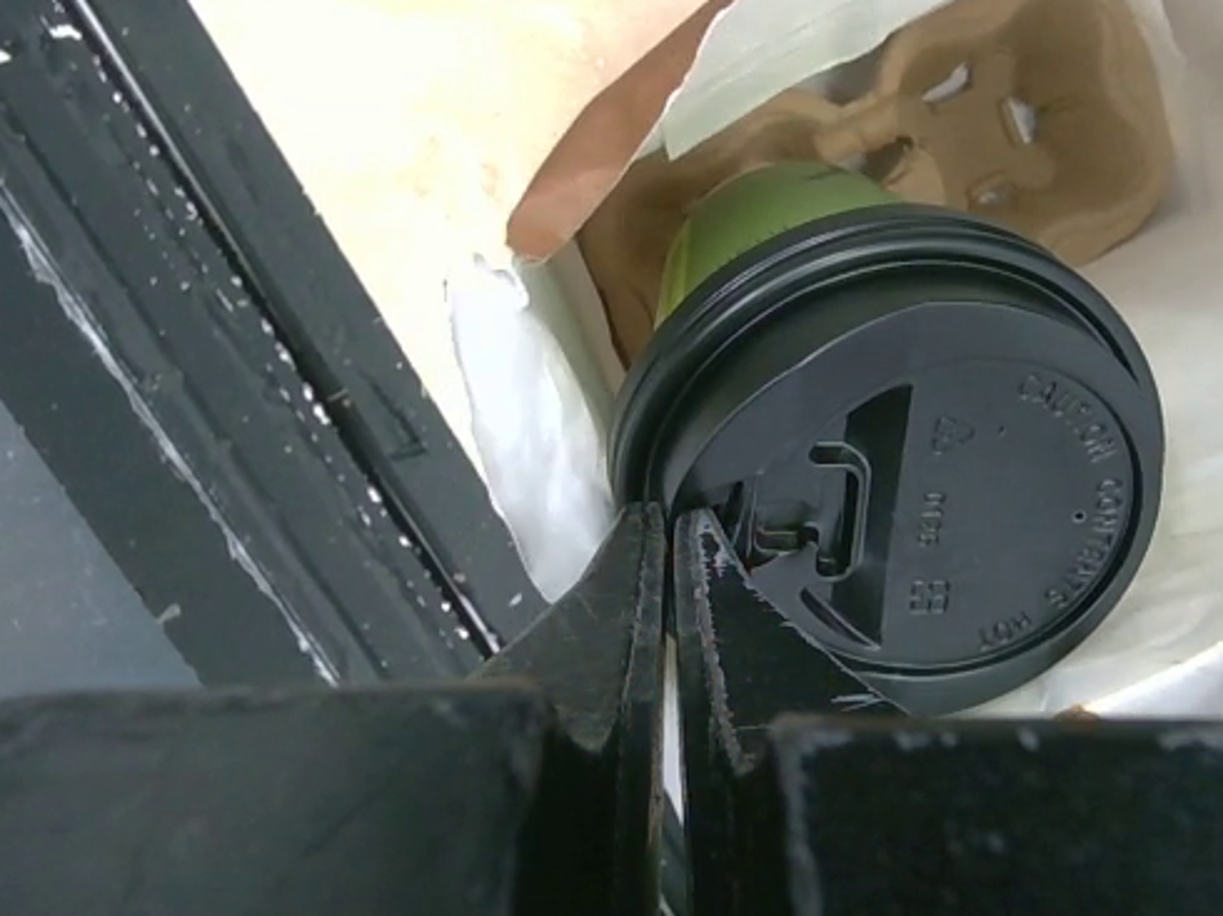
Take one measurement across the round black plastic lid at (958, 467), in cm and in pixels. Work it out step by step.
Real span ≈ 8.2 cm
Edges: (709, 280), (1122, 590)
Span in the image = √((1122 - 709)² + (590 - 280)²) = 516 px
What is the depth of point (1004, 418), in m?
0.141
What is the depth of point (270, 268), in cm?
39.4
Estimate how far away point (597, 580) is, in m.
0.109
